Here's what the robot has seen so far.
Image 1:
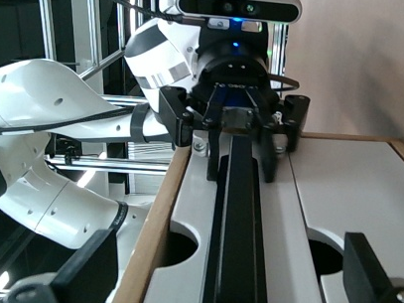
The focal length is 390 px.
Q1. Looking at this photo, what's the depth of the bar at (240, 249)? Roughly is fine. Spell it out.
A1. one hundred sixty-four millimetres

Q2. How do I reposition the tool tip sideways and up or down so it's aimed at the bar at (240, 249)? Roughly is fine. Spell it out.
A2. right three millimetres / down four millimetres

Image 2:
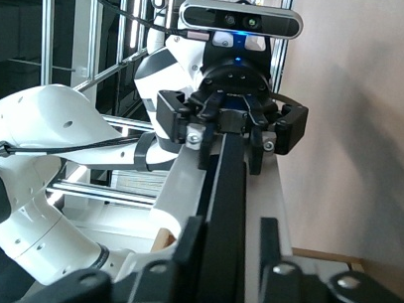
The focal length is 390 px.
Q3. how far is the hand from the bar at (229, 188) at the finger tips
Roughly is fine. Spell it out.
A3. thirty-two millimetres

